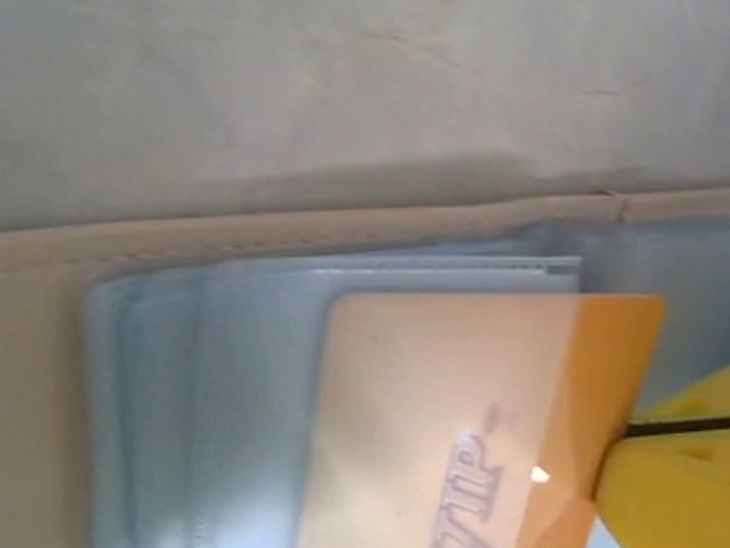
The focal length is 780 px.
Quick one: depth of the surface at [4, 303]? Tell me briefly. About 8.2 centimetres.
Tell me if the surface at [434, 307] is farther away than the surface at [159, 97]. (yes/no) yes
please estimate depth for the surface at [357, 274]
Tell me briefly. 10.0 centimetres or so.
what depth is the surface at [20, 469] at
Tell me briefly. I'd estimate 8.9 centimetres.
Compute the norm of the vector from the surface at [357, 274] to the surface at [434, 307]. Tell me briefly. 1.4 centimetres or so.
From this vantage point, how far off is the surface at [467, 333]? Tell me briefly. I'd estimate 11.2 centimetres.
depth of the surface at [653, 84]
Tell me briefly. 12.9 centimetres from the camera.
